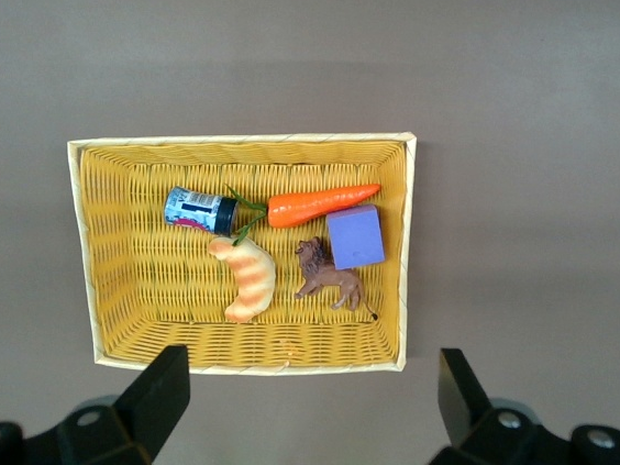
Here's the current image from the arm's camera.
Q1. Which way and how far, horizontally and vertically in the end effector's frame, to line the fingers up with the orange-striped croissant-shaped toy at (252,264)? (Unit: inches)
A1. left by 4.0 in, then down by 2.3 in

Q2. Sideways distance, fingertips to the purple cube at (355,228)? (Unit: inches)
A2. right by 1.0 in

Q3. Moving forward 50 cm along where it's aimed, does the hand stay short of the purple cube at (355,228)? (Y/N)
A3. N

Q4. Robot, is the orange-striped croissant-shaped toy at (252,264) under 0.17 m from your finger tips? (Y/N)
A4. N

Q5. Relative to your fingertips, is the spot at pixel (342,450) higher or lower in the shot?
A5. lower

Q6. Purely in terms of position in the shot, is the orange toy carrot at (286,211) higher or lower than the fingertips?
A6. higher

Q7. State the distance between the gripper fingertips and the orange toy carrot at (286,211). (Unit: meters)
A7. 0.362 m

